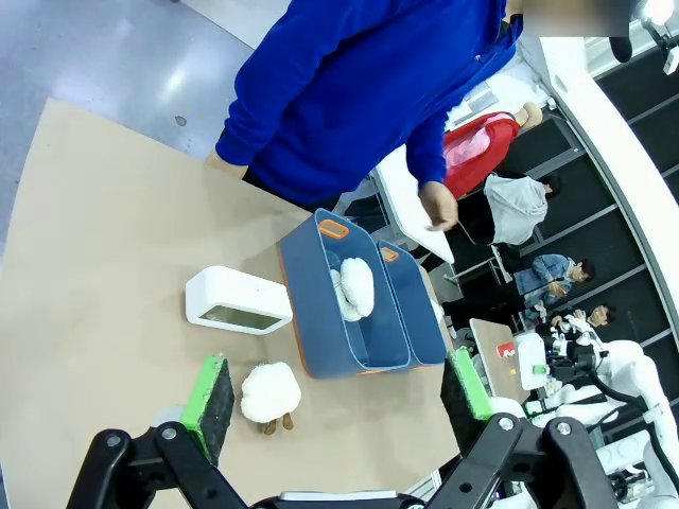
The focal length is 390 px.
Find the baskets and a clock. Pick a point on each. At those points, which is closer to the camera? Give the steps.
Baskets: at (317, 309), depth ≈ 57.7 cm
Clock: at (236, 299), depth ≈ 42.7 cm
Depths: 42.7 < 57.7
Closer to the camera: clock
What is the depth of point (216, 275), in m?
0.42
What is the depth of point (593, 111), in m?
3.91
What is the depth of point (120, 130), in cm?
46.0
